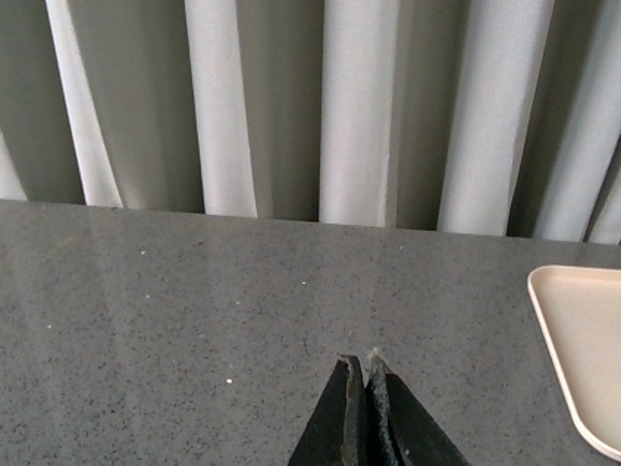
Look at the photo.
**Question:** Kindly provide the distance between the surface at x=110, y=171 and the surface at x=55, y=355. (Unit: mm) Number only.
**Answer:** 238

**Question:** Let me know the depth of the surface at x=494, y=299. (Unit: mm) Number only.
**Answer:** 530

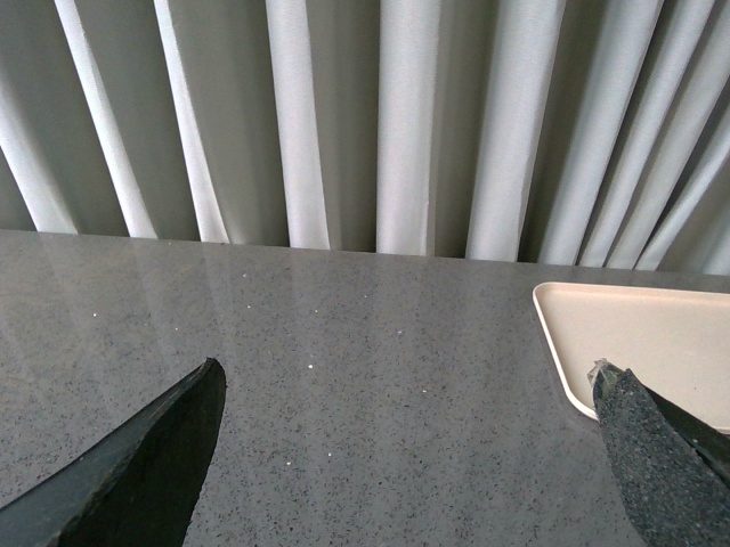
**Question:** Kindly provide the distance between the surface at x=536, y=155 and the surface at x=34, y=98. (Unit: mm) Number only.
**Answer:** 673

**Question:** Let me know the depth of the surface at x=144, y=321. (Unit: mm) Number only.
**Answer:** 525

